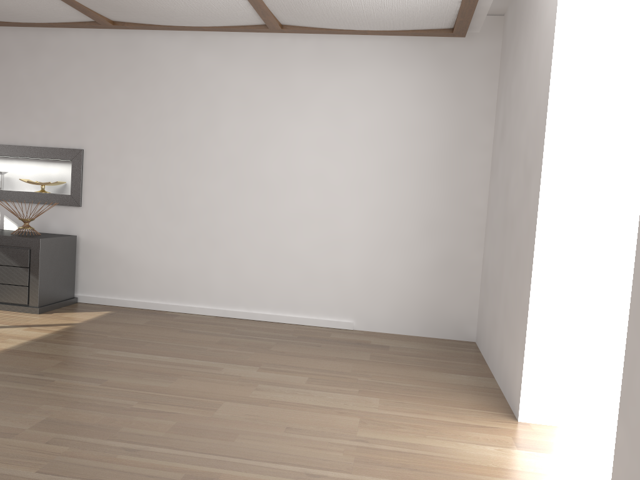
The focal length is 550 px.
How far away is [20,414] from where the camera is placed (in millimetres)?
2507

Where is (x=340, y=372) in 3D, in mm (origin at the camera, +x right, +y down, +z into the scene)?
(127, 824, 3454)

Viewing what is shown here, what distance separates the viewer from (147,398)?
2.80 meters

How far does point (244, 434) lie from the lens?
2449 mm

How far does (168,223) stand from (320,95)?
171cm

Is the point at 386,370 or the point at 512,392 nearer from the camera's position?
the point at 512,392

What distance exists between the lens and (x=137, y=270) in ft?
16.1

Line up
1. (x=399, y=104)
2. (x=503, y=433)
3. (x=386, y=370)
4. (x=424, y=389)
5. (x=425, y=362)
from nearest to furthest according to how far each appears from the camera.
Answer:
1. (x=503, y=433)
2. (x=424, y=389)
3. (x=386, y=370)
4. (x=425, y=362)
5. (x=399, y=104)

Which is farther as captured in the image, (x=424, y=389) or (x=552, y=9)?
(x=424, y=389)

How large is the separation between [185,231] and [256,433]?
8.79 ft

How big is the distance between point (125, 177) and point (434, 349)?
9.81 feet

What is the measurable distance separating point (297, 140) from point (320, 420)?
2.60 meters

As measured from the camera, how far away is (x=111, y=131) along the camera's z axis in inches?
192

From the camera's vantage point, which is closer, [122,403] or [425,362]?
[122,403]

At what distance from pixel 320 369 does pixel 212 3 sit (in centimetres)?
254

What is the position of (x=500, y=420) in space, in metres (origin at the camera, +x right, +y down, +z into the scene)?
(0.92, 0.92, 2.82)

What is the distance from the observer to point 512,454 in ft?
8.00

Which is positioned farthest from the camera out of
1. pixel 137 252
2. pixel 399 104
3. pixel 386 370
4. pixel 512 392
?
pixel 137 252

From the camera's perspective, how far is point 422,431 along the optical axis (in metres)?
2.62

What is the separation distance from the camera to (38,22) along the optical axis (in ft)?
15.0

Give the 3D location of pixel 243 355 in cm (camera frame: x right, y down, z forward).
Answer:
(-51, 77, 366)

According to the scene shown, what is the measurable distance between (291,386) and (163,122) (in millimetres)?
2761

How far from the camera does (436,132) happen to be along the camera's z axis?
4.46 m
